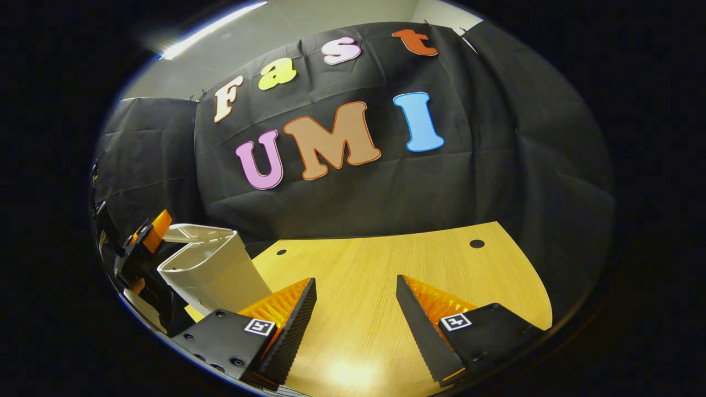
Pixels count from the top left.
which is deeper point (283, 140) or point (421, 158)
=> point (283, 140)
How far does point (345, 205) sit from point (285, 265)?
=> ~404 mm
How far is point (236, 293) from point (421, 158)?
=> ~803 mm
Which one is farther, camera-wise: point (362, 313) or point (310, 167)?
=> point (310, 167)
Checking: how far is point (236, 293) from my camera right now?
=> ~291 mm
